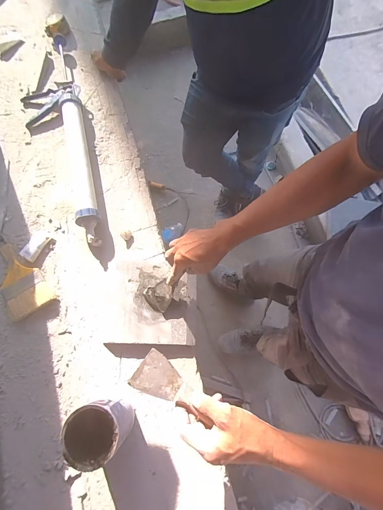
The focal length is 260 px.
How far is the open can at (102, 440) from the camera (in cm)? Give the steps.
Endpoints: (62, 430), (131, 430)
Actual size ≈ 13.5 cm
Apparent size = 131 - 62 = 69 px
Depth = focal length × actual size / apparent size = 260 × 13.5 / 69 = 50.9 cm
